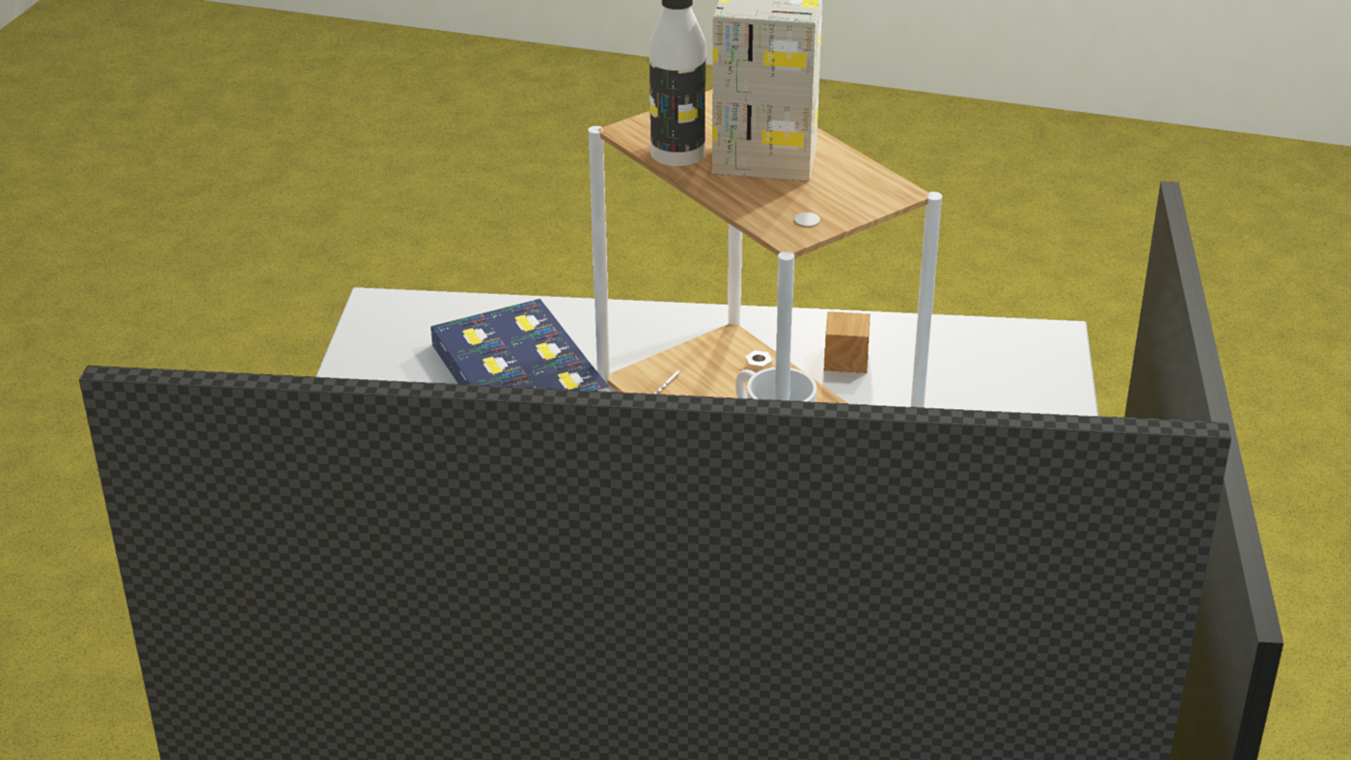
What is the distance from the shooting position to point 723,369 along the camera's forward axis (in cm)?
222.2

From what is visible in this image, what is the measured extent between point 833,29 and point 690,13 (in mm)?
2737

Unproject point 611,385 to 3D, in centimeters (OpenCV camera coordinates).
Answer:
(-7.1, 0.6, 220.6)

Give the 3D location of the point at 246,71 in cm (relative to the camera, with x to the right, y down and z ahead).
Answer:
(-100.7, -72.4, 470.3)

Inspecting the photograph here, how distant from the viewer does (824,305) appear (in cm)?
386.5

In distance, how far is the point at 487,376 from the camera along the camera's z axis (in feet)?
7.150

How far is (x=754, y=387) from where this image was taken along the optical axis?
2080 mm

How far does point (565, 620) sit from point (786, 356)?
0.379 m

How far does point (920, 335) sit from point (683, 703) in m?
0.506

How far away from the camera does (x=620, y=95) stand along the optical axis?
4.597 meters

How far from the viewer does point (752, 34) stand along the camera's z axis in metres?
1.868

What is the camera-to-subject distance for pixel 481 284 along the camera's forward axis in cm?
393.4

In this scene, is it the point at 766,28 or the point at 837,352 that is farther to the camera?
the point at 837,352

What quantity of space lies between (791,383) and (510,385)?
308mm

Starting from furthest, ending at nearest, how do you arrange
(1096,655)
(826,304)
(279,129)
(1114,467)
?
(279,129) → (826,304) → (1096,655) → (1114,467)

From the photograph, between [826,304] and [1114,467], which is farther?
[826,304]

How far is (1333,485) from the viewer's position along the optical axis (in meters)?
3.397
